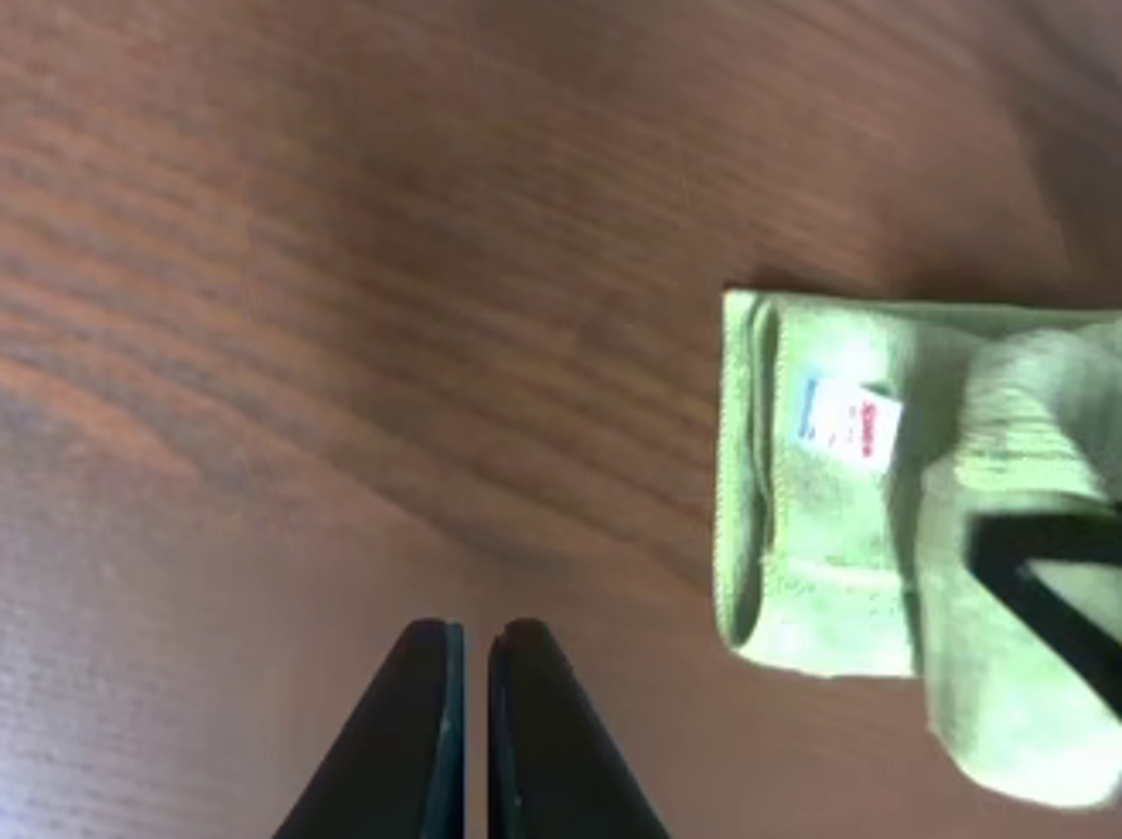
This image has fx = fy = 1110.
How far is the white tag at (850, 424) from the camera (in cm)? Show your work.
Actual size ≈ 2.8 cm
Opposite edges: (802, 409), (893, 437)
Size in pixels = √((893 − 802)² + (437 − 409)²) = 95 px
Distance = focal length × actual size / size in pixels = 1110 × 2.8 / 95 = 32.7 cm
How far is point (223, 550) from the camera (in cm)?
28.6
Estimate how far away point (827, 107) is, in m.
0.359
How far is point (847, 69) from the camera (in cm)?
36.4
